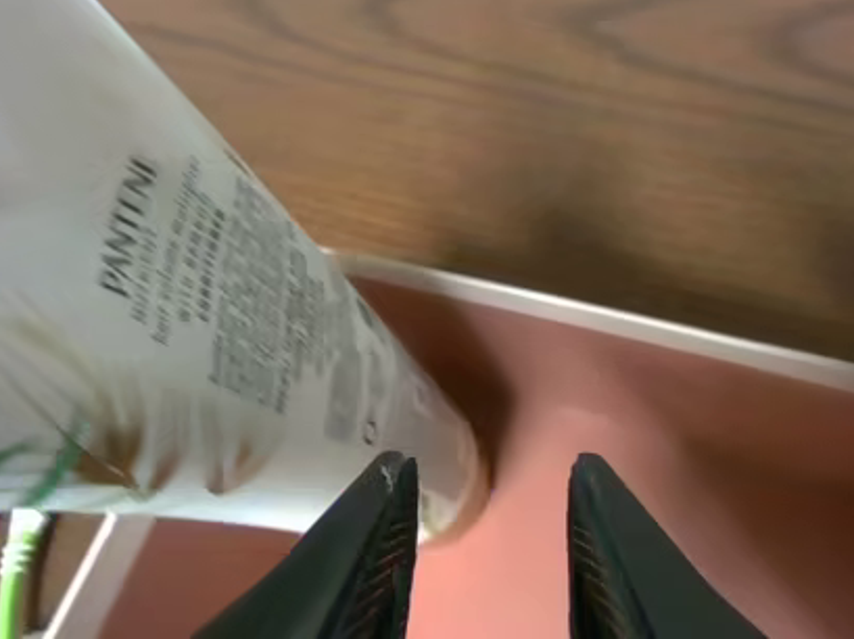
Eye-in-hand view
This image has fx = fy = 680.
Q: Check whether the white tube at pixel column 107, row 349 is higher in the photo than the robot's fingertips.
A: yes
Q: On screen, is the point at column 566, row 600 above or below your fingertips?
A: below
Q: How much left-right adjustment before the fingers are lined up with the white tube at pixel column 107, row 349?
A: left: 4.6 centimetres
